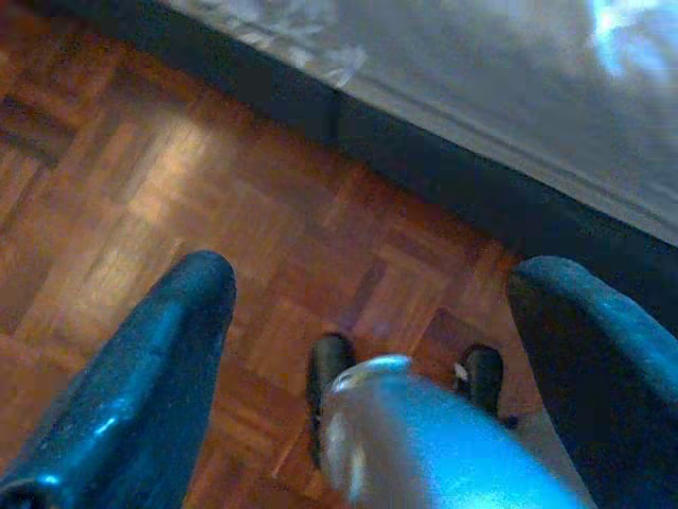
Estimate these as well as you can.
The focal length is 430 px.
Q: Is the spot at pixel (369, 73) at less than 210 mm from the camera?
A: No
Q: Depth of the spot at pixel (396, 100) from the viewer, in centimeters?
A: 42.9 cm
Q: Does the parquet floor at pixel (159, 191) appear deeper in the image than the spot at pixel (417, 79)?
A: Yes
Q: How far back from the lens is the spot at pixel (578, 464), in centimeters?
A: 7.6 cm
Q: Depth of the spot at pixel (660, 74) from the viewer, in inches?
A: 11.1 in
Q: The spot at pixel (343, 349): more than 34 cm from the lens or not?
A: Yes
